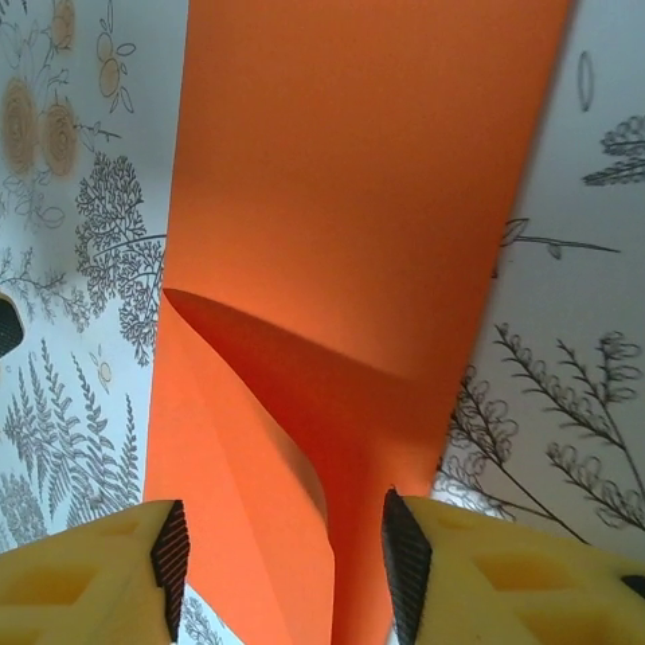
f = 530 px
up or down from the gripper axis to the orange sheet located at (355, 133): Up.
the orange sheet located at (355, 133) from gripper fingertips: 7.7 cm.
